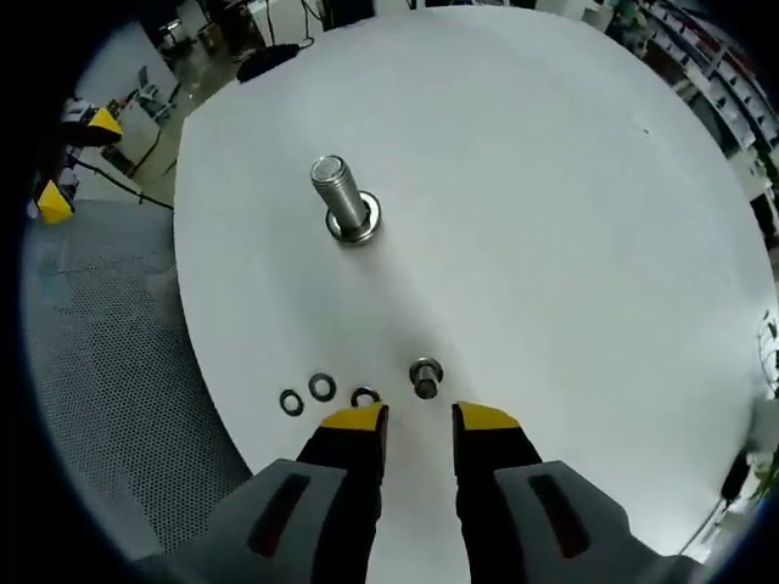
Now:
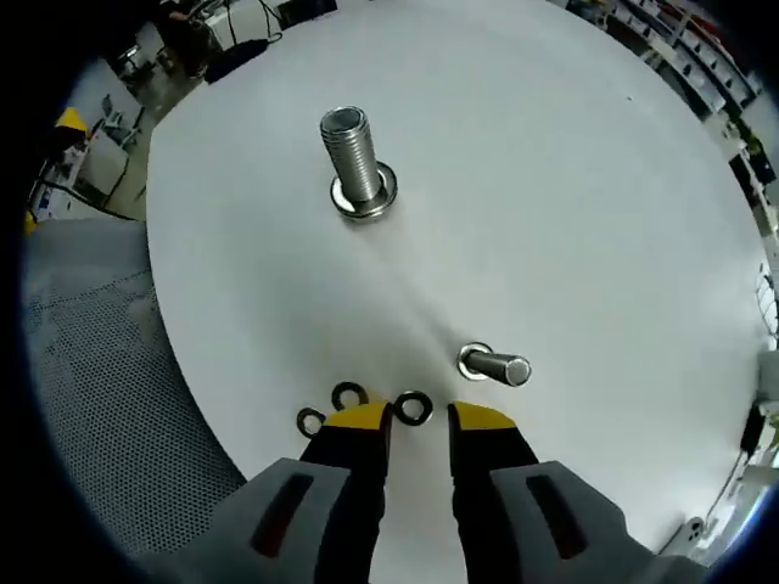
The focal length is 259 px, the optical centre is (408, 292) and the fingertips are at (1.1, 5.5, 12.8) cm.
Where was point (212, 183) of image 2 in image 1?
[233, 186]
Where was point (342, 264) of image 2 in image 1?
[331, 278]
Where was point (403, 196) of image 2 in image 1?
[390, 222]
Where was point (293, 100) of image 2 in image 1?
[311, 116]
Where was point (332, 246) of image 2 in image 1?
[325, 262]
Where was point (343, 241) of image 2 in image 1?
[336, 259]
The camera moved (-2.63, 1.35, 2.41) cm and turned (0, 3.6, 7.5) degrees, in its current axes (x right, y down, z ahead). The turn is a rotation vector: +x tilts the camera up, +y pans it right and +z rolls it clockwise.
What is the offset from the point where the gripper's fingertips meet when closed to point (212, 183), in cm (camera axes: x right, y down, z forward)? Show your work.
Match in image 1: (233, 186)
Lens distortion: too large to triangulate
Estimated depth: about 15.5 cm
Right of the camera: about -16.4 cm
Down from the camera: about -9.1 cm
Offset = (right, down, depth) - fingertips = (-16.4, -9.1, 15.5) - (1.1, 5.5, 12.8) = (-17.5, -14.6, 2.7) cm
Between the fingers? no
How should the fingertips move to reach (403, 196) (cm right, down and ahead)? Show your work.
Match in image 1: (390, 222)
Lens distortion: small
Without the rotation = (390, 222) rotated by (0, -3.6, -7.5) degrees = (365, 226)
Shift in x = 365 - 403 = -38 px
Pixels from centre = 365 - 408 = -43 px
Depth = (focal length * move right - pixels from centre * move ahead) / shift = (259 * (-2.63) - (-43) * 2.41) / (-38) = (-681.17 - (-103.63)) / (-38) = -577.54 / (-38) = 15.2 cm
Right of the camera: about -0.3 cm
Down from the camera: about -5.9 cm
Offset = (right, down, depth) - fingertips = (-0.3, -5.9, 15.2) - (1.1, 5.5, 12.8) = (-1.4, -11.4, 2.4) cm
Between the fingers? no
